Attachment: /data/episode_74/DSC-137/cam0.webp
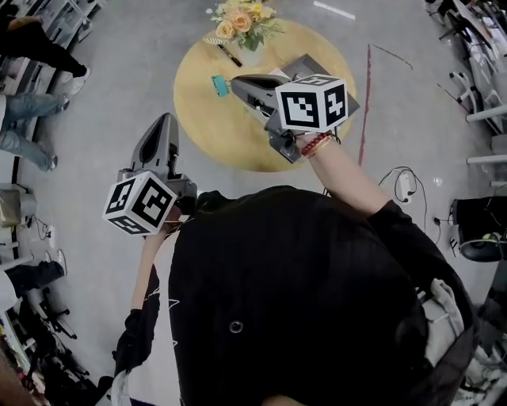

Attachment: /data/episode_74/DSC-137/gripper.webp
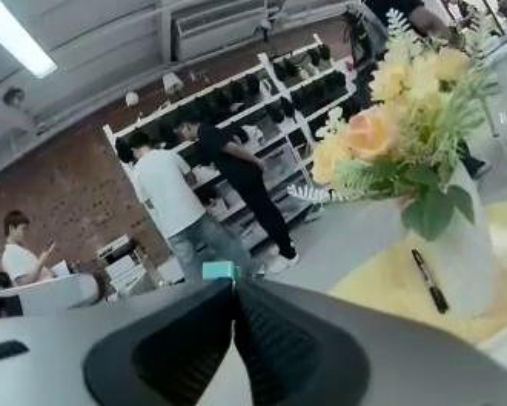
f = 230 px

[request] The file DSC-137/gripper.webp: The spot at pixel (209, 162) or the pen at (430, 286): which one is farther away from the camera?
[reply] spot at pixel (209, 162)
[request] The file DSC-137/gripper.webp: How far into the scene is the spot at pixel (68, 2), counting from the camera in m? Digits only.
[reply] 1.10
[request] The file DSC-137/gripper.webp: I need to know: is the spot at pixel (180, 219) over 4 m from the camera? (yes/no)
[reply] No.
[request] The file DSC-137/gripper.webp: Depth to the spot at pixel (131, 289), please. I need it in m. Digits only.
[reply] 2.05
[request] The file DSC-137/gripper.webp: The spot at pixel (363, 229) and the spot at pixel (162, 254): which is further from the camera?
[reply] spot at pixel (162, 254)
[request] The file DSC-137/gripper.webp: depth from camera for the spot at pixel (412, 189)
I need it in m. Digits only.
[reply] 0.17
